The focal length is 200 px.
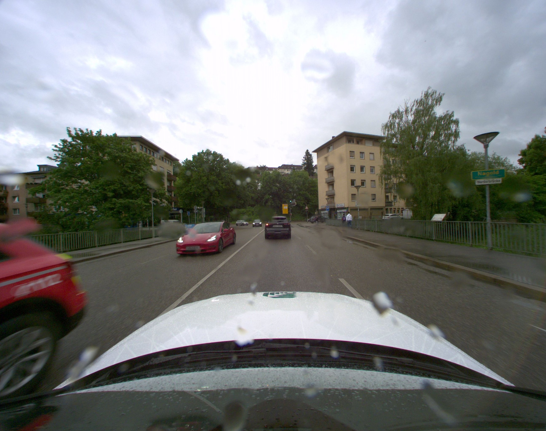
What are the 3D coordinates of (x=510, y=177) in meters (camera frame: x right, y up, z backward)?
(33.28, 5.23, -29.09)

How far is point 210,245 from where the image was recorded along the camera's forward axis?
28.9ft

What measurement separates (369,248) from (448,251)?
9.07 ft

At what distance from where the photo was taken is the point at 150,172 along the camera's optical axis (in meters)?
29.5

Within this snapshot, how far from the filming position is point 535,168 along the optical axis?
46.4m

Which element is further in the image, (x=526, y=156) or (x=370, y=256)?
(x=526, y=156)

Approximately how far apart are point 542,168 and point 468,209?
35494mm

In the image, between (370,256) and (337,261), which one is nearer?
(337,261)

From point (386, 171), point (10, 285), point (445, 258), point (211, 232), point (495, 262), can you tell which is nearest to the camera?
point (10, 285)

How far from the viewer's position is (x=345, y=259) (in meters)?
7.04

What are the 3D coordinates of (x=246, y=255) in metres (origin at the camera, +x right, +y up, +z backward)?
(-1.23, -1.60, -8.13)

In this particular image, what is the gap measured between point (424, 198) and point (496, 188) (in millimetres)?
13861

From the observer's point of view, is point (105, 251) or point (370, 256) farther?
point (370, 256)

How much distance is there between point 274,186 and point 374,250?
2650 inches

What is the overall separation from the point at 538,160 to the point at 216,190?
71.1 m

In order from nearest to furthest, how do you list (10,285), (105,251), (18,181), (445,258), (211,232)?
(10,285), (105,251), (445,258), (211,232), (18,181)

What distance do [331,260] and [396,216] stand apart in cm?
3905

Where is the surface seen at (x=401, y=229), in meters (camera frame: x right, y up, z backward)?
(7.93, -0.97, -13.00)

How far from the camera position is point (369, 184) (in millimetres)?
41962

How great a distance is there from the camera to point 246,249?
9.51 meters

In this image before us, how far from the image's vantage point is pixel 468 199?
27725 mm

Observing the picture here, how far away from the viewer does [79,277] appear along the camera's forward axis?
2302 mm

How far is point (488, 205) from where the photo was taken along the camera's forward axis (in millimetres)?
31910
